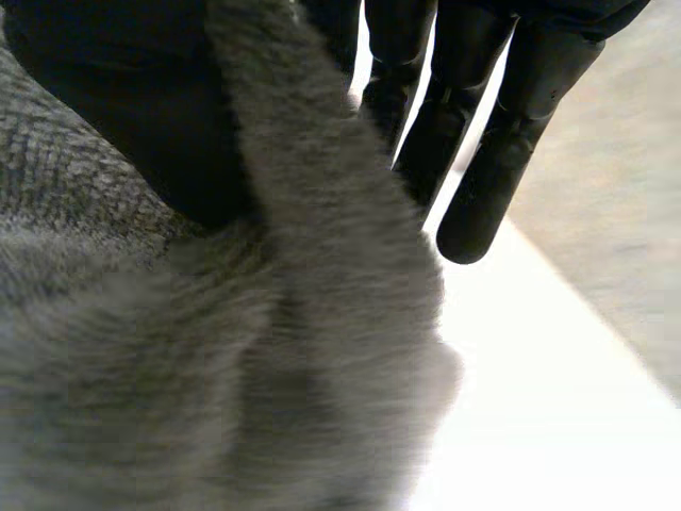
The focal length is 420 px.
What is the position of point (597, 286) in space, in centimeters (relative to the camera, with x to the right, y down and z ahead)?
(35.9, 4.8, 57.2)

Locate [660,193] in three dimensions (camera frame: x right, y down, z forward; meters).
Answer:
(0.417, -0.076, 0.535)

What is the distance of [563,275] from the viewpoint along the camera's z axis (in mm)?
616

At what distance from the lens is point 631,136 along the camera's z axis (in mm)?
581

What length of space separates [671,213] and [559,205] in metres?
0.152

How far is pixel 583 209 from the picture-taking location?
0.615 metres

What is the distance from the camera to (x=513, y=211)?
2.354ft

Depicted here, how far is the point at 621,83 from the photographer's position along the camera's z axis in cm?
61.1

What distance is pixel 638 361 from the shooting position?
50.4 cm

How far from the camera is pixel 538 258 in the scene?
0.621 metres

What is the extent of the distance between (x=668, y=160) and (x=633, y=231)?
0.099 meters

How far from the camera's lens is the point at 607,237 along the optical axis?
577mm

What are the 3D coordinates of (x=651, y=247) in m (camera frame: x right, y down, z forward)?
(0.401, -0.006, 0.528)

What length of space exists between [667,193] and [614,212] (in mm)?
64

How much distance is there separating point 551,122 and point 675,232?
0.273 m

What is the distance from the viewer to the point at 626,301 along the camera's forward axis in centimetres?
53.8

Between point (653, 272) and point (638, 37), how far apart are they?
0.352 metres
